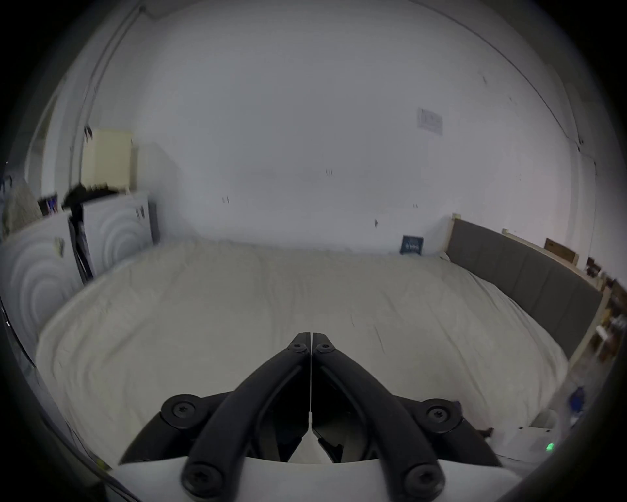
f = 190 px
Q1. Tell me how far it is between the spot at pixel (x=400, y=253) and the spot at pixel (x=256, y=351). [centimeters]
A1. About 110.4 cm

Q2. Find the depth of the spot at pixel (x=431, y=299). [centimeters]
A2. About 62.4 cm

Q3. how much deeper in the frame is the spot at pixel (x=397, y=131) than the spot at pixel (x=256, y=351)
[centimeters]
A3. About 57.6 cm

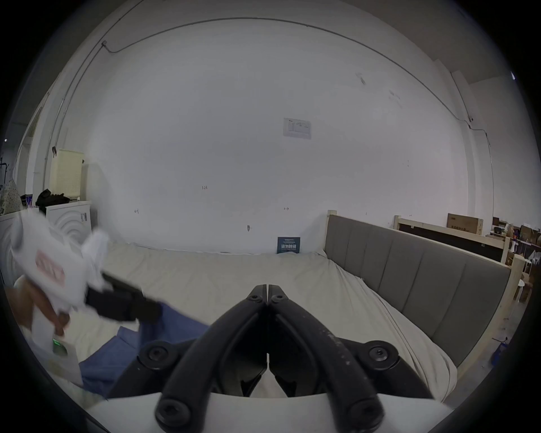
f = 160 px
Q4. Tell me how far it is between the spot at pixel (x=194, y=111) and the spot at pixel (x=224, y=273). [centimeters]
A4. About 119.8 cm

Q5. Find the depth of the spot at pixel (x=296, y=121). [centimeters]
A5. About 110.6 cm

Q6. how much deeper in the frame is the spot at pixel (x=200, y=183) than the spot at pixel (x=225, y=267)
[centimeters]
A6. About 22.6 cm

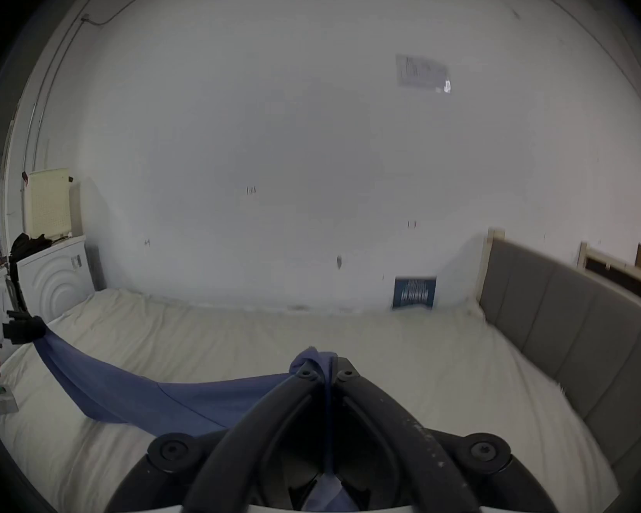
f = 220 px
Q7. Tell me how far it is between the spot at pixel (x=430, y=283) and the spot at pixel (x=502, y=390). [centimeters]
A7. About 53.1 cm

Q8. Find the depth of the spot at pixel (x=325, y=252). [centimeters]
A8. About 82.8 cm

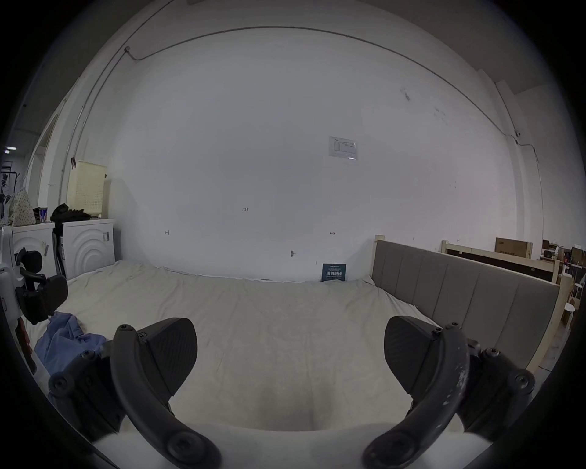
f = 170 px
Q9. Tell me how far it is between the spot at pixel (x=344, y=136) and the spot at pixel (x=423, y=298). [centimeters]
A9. About 117.4 cm

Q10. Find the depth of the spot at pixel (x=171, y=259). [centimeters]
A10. About 112.7 cm

